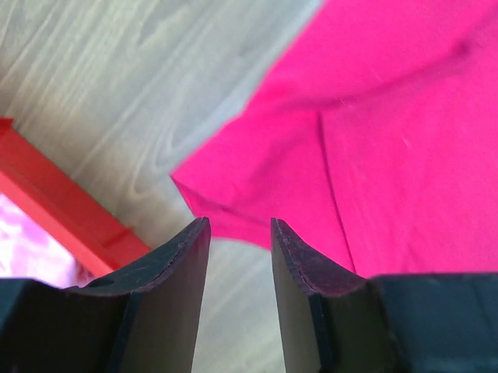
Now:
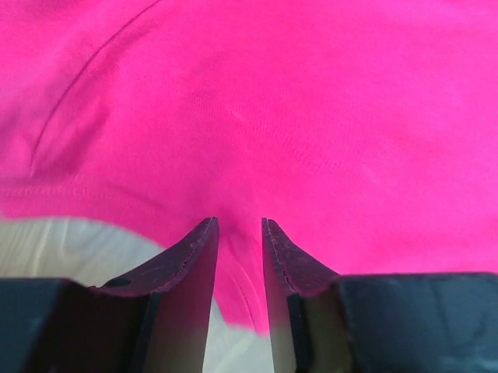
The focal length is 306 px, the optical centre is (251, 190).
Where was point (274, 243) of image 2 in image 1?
on the gripper
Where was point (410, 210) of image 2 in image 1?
[407, 167]
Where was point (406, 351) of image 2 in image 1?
on the gripper
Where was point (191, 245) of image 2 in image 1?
on the gripper
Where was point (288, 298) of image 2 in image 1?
on the gripper
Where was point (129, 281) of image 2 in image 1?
on the gripper
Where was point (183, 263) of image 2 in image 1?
on the gripper
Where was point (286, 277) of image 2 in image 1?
on the gripper
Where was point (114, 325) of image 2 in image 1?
on the gripper
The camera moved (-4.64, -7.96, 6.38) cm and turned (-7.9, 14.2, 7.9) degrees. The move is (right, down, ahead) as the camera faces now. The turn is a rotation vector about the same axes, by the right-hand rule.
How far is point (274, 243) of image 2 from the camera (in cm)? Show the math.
Same point in image 1: it moves with the camera, so can't triangulate
Estimated depth: about 10.5 cm
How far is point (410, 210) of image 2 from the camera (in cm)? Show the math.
Same point in image 1: (407, 167)
Lens distortion: small
Without the rotation = (407, 167) rotated by (7.9, -14.2, -7.9) degrees = (316, 113)
Disparity in y = 113 - 210 = -97 px
Pixels from centre = 113 - 190 = -77 px
Depth = (focal length * move down - pixels from centre * move ahead) / disparity = (306 * (-7.96) - (-77) * 6.38) / (-97) = (-2435.76 - (-491.26)) / (-97) = -1944.5 / (-97) = 20.0 cm
